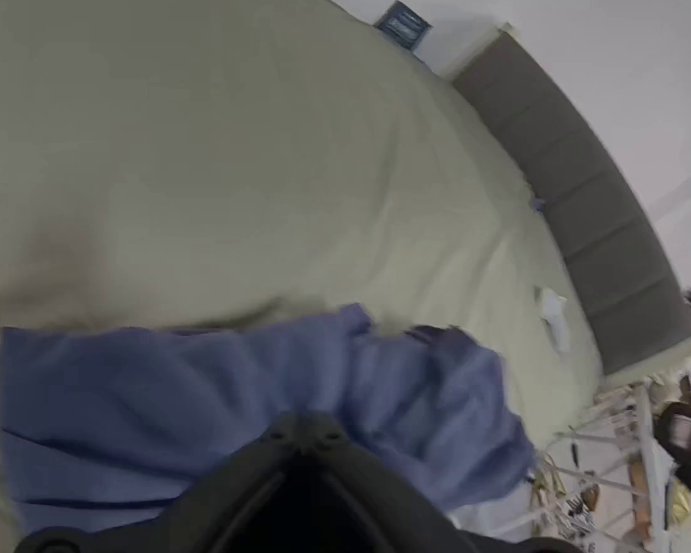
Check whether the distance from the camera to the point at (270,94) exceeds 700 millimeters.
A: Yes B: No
B

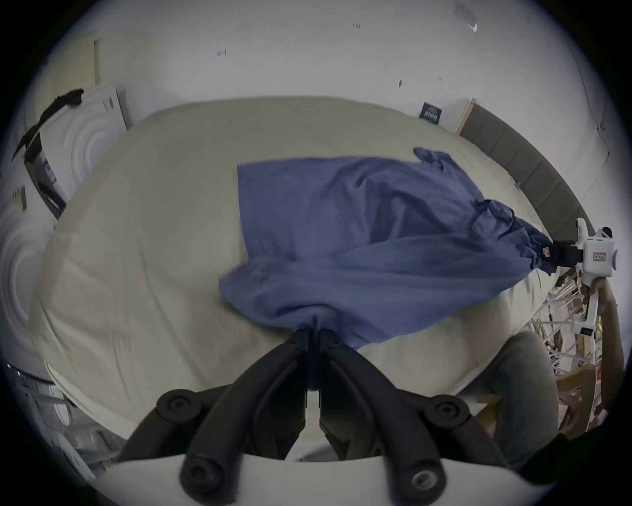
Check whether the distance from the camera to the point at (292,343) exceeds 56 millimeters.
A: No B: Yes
B

